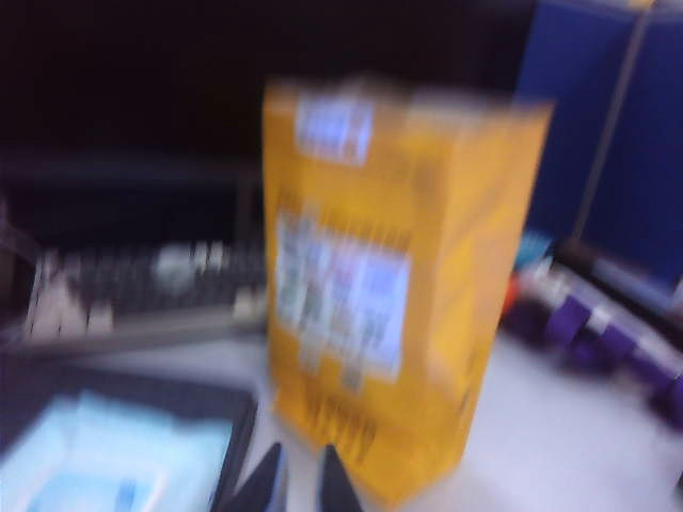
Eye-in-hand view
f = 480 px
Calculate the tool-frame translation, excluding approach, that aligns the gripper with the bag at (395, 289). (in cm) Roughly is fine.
Right 3 cm, down 8 cm
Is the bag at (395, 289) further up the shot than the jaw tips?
Yes
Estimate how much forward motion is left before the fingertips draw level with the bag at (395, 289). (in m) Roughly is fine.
0.18 m
